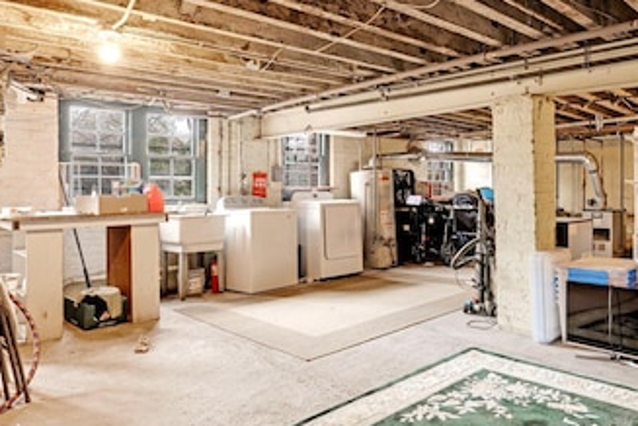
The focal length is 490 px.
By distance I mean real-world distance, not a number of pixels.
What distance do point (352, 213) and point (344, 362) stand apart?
3752 mm

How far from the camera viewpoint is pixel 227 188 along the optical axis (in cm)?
740

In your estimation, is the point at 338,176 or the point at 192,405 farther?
the point at 338,176

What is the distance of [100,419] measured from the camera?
10.0 ft

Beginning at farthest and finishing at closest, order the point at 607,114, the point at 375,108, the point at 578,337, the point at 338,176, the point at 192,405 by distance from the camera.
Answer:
the point at 338,176 → the point at 607,114 → the point at 375,108 → the point at 578,337 → the point at 192,405

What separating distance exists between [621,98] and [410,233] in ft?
13.2

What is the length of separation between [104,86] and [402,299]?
4124mm

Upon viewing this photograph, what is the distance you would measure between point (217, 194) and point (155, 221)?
7.03 feet

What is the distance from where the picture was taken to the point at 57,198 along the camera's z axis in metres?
6.07

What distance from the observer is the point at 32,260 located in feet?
15.3

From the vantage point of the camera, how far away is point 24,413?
3207 mm

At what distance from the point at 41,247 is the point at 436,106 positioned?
394cm

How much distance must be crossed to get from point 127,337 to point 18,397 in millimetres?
1338

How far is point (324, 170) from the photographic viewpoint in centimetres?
854

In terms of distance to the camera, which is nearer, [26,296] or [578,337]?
[578,337]

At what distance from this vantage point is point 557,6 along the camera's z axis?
111 inches

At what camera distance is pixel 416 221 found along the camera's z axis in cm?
855

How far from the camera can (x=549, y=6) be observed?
3.02m

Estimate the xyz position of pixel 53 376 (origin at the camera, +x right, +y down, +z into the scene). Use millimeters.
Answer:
(-1845, 1145, 3805)

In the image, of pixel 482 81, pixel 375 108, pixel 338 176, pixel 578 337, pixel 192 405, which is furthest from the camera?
pixel 338 176

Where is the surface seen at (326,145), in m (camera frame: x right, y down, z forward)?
(0.20, -1.18, 8.47)

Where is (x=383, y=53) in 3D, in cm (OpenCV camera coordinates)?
(60, -144, 430)

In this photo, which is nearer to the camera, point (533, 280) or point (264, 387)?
point (264, 387)
